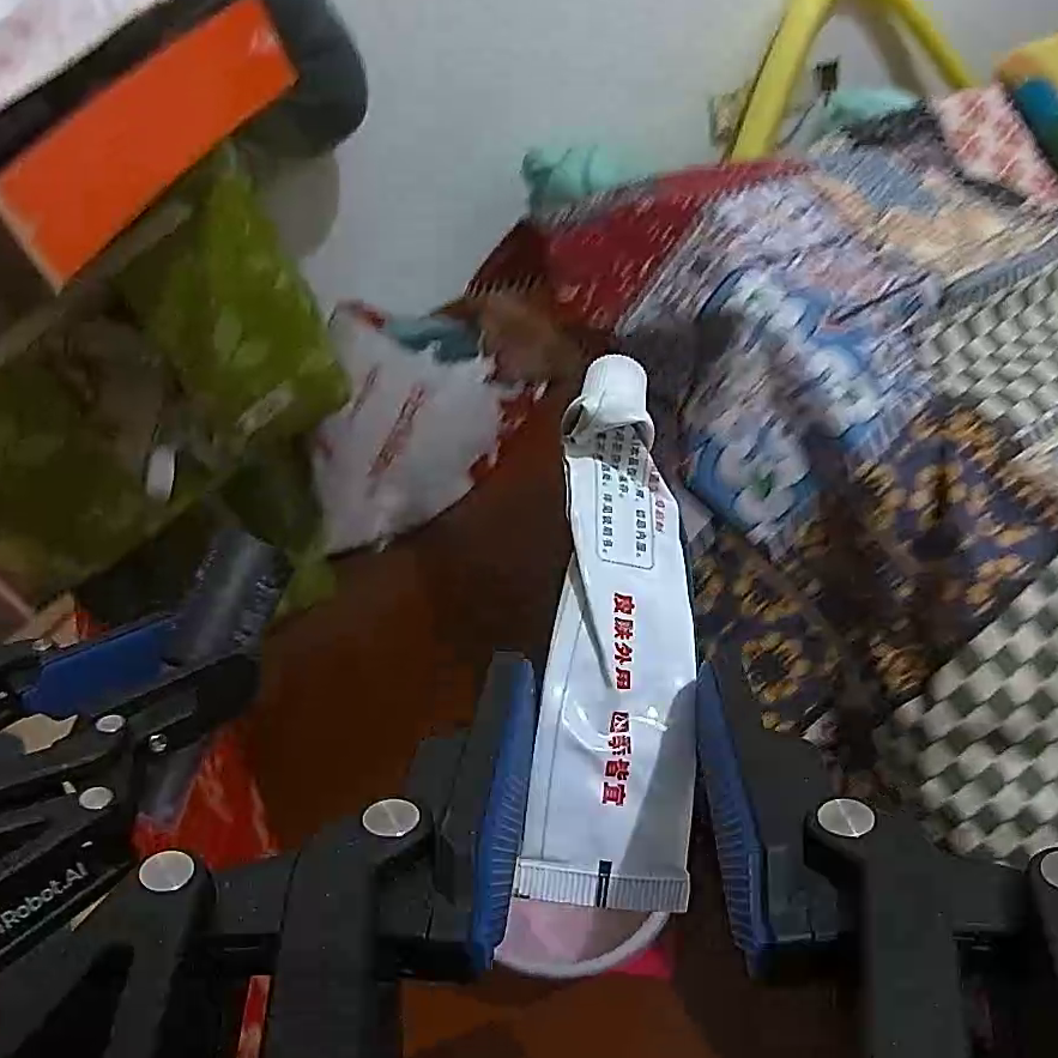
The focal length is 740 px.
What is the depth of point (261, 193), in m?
0.924
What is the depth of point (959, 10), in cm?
122.3
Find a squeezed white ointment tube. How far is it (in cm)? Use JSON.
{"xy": [610, 793], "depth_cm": 11.9}
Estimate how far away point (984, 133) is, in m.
0.651
